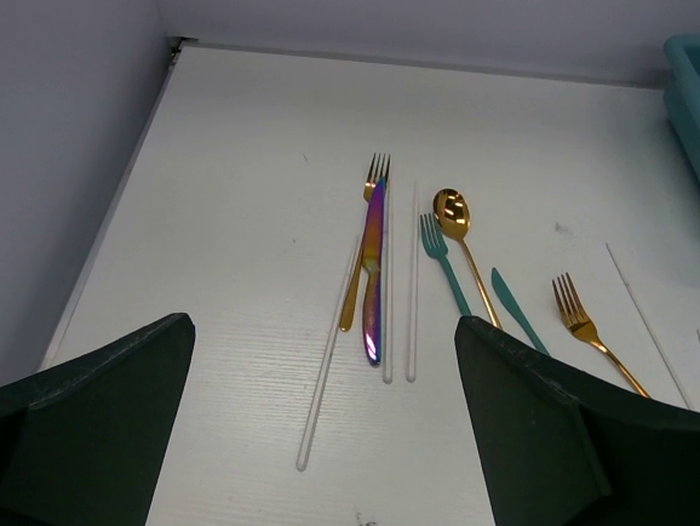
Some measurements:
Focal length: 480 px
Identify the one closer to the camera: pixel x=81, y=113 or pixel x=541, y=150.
pixel x=81, y=113
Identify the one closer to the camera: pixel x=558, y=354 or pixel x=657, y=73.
pixel x=558, y=354
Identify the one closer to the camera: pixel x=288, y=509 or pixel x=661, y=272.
pixel x=288, y=509
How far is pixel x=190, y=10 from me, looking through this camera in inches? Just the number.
24.8
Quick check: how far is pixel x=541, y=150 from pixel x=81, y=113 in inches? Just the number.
20.1
